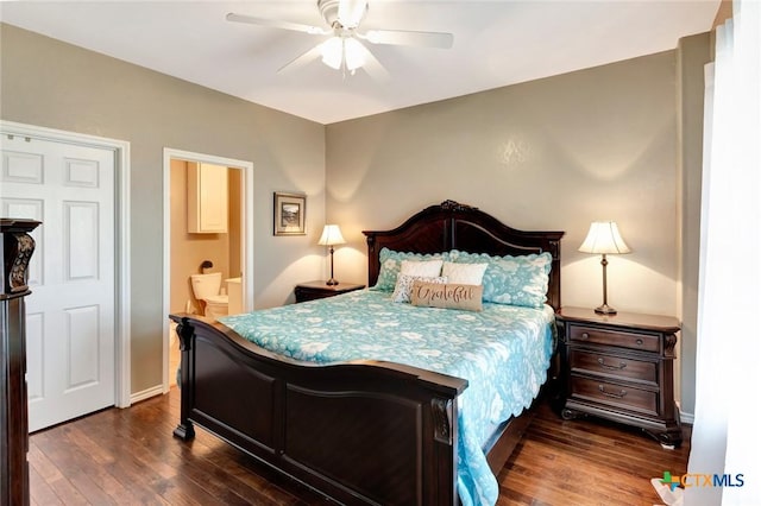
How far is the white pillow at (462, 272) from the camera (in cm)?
320.7
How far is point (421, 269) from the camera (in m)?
3.436
